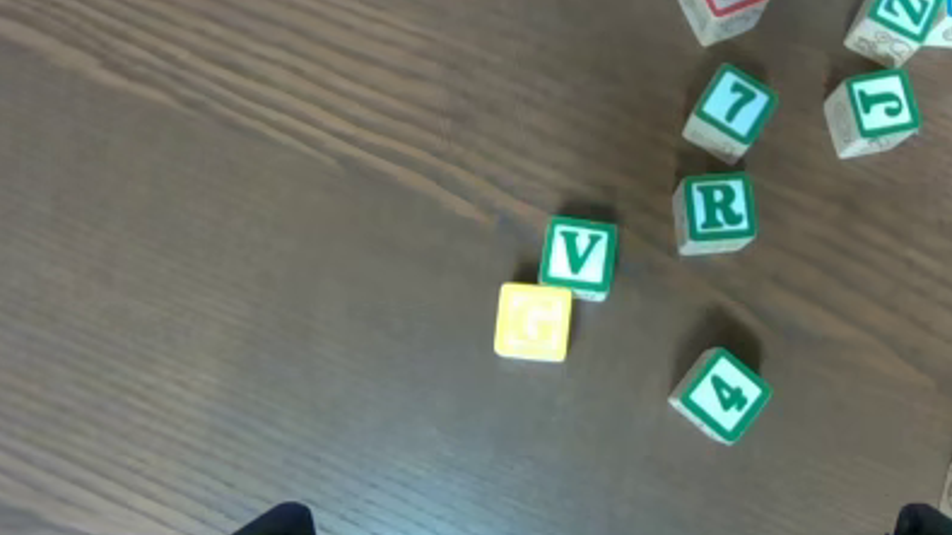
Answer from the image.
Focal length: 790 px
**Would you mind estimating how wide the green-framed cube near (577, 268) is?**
30mm wide.

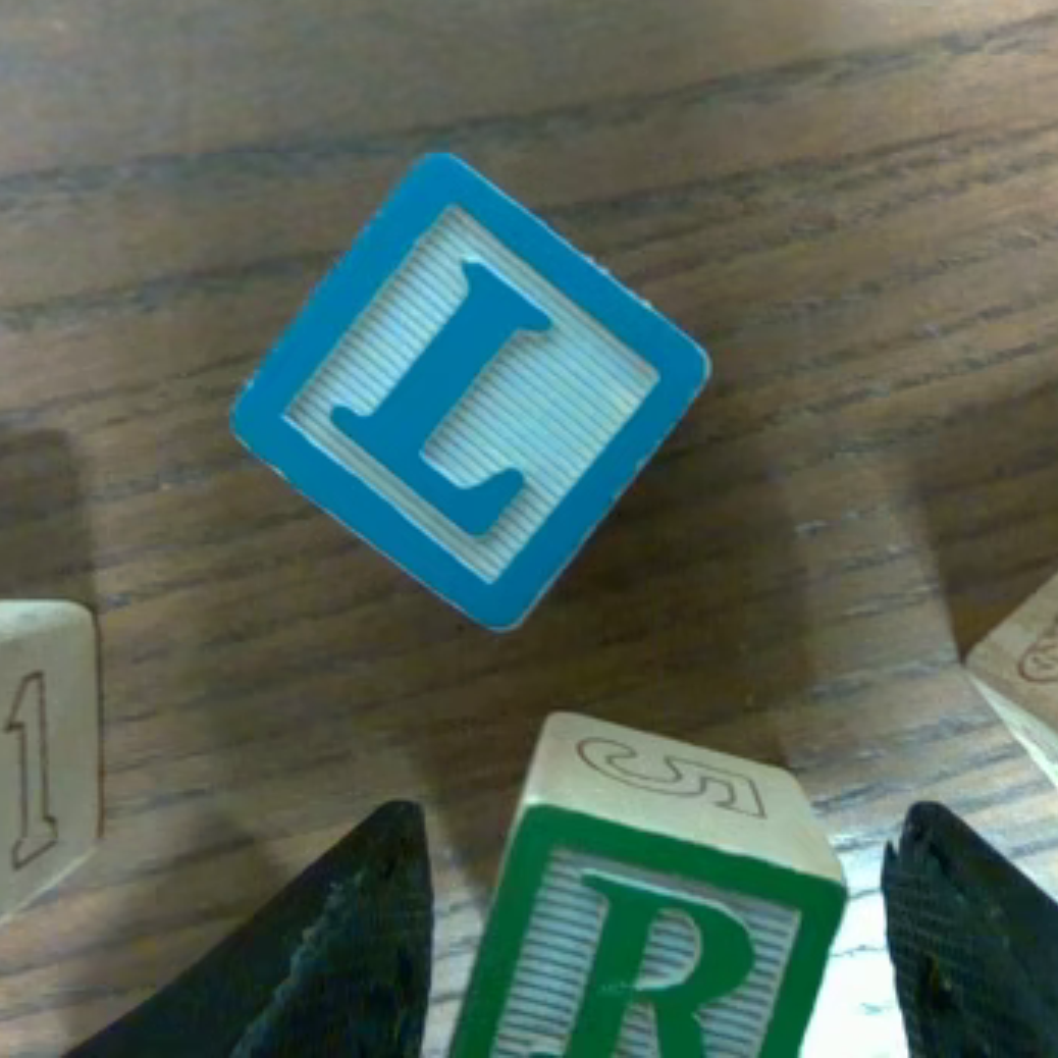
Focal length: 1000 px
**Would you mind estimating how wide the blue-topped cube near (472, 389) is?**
30mm wide.

